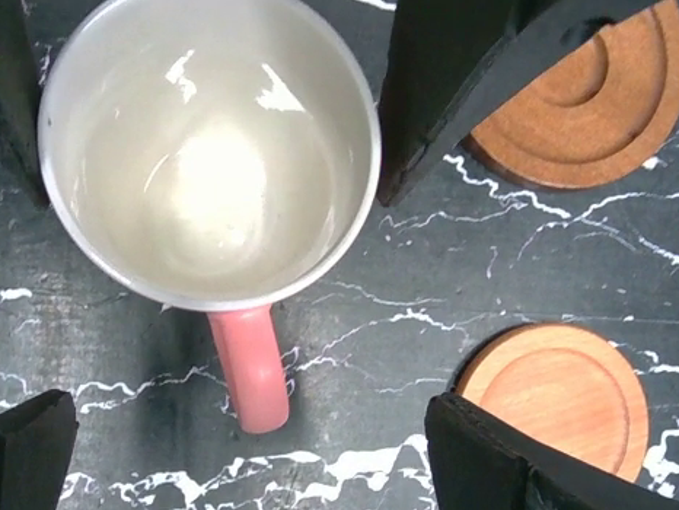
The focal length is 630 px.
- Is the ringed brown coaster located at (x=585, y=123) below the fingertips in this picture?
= no
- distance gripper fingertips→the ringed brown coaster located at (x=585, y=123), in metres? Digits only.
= 0.21
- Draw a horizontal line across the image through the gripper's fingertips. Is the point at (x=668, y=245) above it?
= yes
